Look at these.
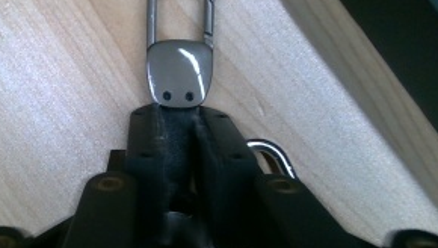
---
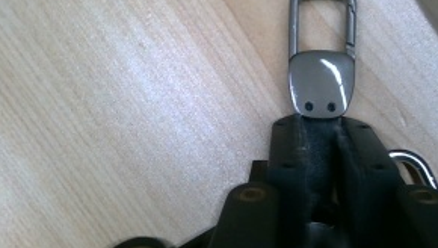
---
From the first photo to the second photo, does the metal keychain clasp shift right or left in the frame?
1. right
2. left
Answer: 1
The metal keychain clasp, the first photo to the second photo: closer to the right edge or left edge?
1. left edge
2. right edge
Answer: 2
